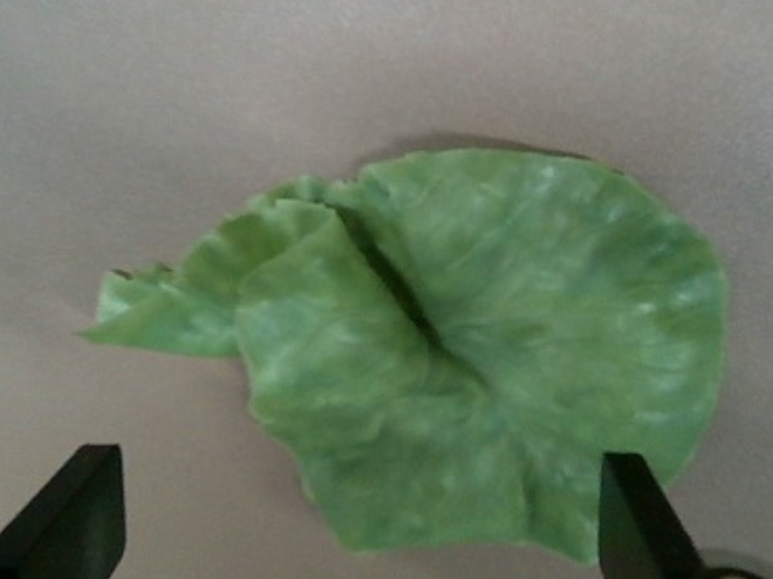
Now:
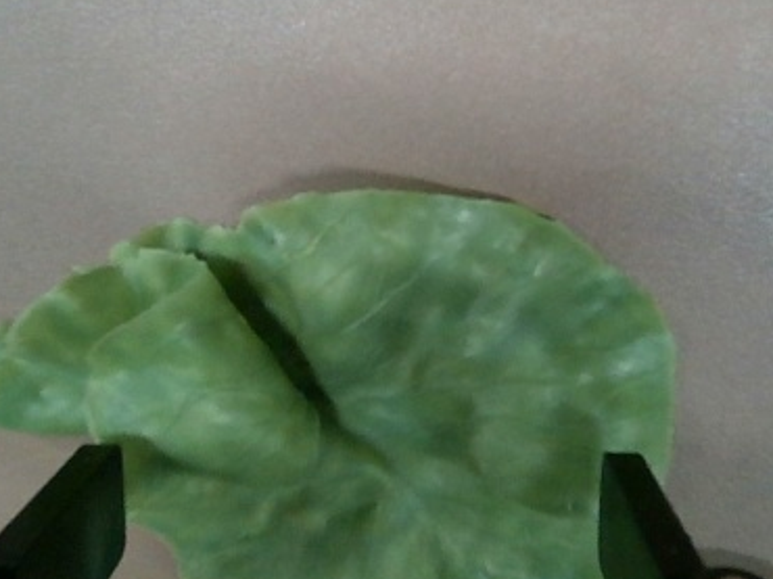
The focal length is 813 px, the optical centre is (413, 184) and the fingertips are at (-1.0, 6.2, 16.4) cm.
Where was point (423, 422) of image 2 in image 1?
[513, 345]
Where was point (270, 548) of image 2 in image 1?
[382, 452]
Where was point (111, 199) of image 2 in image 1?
[248, 158]
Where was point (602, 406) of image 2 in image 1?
[665, 331]
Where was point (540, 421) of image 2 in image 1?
[612, 343]
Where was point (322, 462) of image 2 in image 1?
[430, 377]
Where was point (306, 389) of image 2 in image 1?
[414, 318]
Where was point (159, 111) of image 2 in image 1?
[290, 85]
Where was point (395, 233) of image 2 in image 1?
[492, 185]
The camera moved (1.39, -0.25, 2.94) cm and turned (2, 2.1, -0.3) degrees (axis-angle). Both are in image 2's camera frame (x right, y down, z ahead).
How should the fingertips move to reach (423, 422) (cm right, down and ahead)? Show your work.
Same point in image 1: (513, 345)
Lens distortion: small
With the camera's turn undone = (513, 345) rotated by (-2, -2.1, 0.3) degrees = (483, 374)
Disparity in x = 483 - 423 = 60 px
Pixels from centre = 483 - 413 = 70 px
Depth = (focal length × move right - pixels from centre × move ahead) / disparity = (813 × 1.39 - 70 × 2.94) / 60 = (1130.07 - 205.8) / 60 = 924.27 / 60 = 15.4 cm
Right of the camera = (x - centre x) × depth / focal length = (423 - 413) × 15.4 / 813 = 0.2 cm
Down from the camera = (y - centre y) × depth / focal length = (422 - 184) × 15.4 / 813 = 4.5 cm
From the fingertips = (right, down, depth) - fingertips = (0.2, 4.5, 15.4) - (-1.0, 6.2, 16.4) = (1.2, -1.7, -1.0) cm
Would the fingertips close on that exact spot? maybe
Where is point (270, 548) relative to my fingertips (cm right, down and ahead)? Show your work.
Same point in image 1: (382, 452)
Lens distortion: small
With the camera's turn undone = (382, 452) rotated by (-2, -2.1, 0.3) degrees = (350, 484)
Disparity in x = 350 - 270 = 80 px
Pixels from centre = 350 - 413 = -63 px
Depth = (focal length × move right - pixels from centre × move ahead) / disparity = (813 × 1.39 - (-63) × 2.94) / 80 = (1130.07 - (-185.22)) / 80 = 1315.29 / 80 = 16.4 cm
Right of the camera = (x - centre x) × depth / focal length = (270 - 413) × 16.4 / 813 = -2.9 cm
Down from the camera = (y - centre y) × depth / focal length = (548 - 184) × 16.4 / 813 = 7.3 cm
From the fingertips = (right, down, depth) - fingertips = (-2.9, 7.3, 16.4) - (-1.0, 6.2, 16.4) = (-1.9, 1.1, 0.0) cm
Would the fingertips close on that exact spot? maybe
